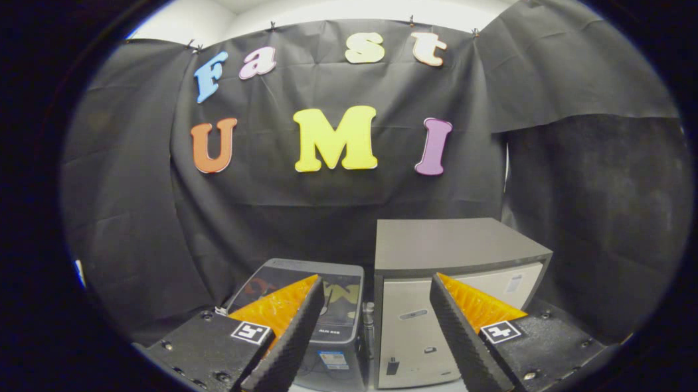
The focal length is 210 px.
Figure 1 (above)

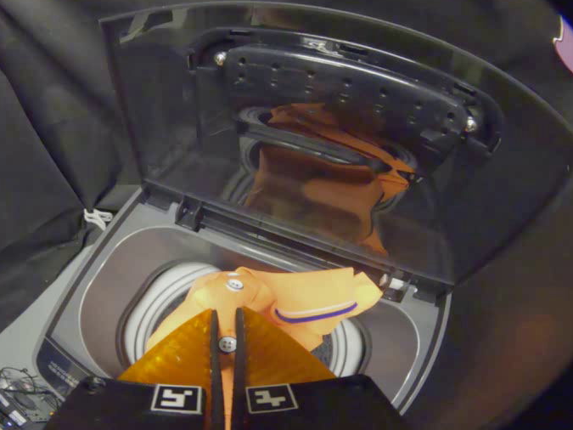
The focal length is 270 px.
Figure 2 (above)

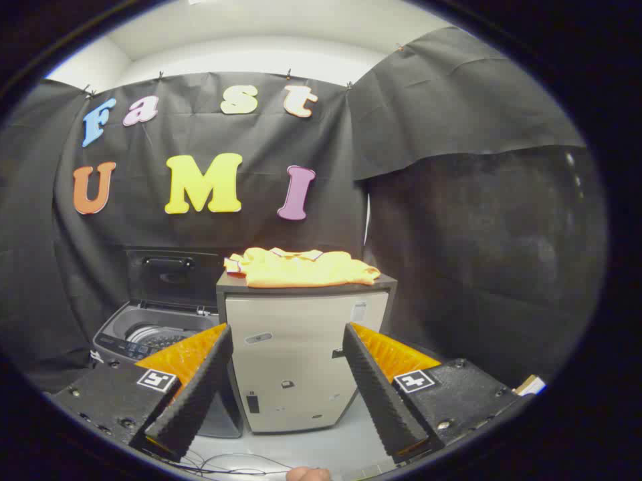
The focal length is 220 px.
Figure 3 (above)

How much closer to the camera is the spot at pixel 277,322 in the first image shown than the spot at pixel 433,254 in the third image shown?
63.3 centimetres
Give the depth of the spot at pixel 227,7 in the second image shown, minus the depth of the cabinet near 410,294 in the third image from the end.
-20.9 centimetres
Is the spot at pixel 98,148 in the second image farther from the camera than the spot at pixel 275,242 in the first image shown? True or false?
false
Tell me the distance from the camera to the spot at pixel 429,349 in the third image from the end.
34.4 centimetres
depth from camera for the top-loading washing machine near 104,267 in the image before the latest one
22.5 centimetres
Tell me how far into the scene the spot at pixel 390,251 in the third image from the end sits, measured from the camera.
39.4 centimetres
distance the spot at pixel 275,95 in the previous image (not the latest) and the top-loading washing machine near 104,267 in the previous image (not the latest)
23.9 centimetres
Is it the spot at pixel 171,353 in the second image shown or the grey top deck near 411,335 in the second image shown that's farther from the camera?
the grey top deck near 411,335 in the second image shown
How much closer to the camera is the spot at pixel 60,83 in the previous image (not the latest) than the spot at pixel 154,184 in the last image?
27.7 centimetres
